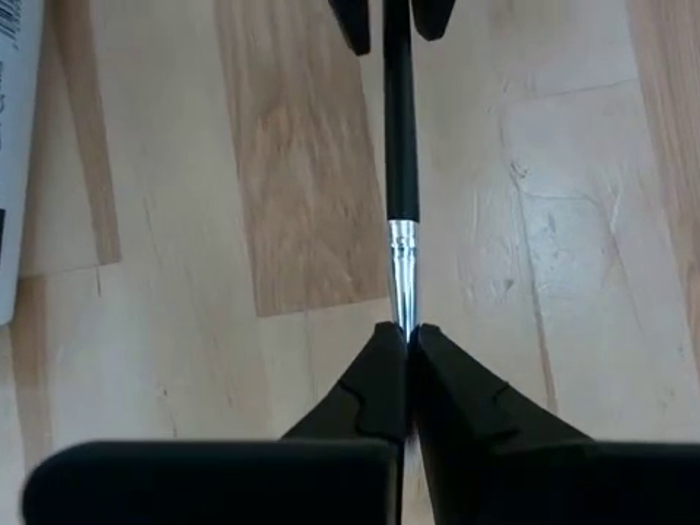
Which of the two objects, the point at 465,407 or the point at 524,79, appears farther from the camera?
the point at 524,79

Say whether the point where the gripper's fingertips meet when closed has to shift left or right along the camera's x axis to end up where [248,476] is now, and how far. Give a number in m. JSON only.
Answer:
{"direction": "left", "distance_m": 0.021}

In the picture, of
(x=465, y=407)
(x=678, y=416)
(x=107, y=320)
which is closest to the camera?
(x=465, y=407)

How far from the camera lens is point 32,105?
0.15 m

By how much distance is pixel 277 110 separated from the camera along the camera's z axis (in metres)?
0.16

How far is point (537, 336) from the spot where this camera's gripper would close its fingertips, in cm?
6.0

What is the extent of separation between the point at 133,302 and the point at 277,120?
79mm

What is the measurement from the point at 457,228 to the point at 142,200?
0.11 m

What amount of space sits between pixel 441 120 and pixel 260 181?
0.06 m

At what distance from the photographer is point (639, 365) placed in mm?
144

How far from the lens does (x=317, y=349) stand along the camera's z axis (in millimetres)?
154

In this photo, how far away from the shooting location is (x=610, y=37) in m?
0.15

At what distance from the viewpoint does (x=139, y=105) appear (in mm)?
165

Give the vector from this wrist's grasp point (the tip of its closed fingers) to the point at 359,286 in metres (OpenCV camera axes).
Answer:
(-0.010, -0.011, 0.045)

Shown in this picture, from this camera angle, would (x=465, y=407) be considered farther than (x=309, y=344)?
No

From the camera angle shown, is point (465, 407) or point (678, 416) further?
point (678, 416)

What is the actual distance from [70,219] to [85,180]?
0.57 inches

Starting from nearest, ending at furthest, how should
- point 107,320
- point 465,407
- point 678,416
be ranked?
point 465,407 → point 678,416 → point 107,320

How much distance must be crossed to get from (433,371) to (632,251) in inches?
3.98

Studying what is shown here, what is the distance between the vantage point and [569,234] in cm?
14.8

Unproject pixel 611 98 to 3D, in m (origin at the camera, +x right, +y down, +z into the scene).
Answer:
(0.084, -0.052, 0.148)

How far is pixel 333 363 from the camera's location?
0.15 meters

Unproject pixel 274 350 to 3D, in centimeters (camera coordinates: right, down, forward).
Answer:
(-2.5, 2.9, 15.6)

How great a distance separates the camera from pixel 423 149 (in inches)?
6.05

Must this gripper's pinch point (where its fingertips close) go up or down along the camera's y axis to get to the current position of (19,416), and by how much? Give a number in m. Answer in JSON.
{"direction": "down", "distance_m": 0.034}

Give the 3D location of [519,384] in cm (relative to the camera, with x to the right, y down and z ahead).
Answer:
(5.4, 3.8, 14.7)

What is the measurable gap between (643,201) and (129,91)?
0.17m
